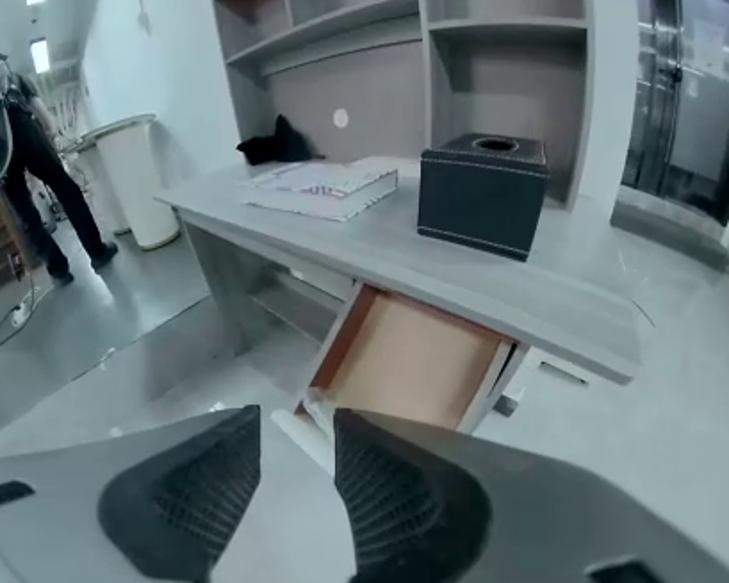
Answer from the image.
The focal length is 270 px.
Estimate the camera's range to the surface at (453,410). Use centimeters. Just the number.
32.3
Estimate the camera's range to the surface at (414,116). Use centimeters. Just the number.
57.3
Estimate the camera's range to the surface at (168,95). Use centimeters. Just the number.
105.7
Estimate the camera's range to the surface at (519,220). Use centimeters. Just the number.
25.6
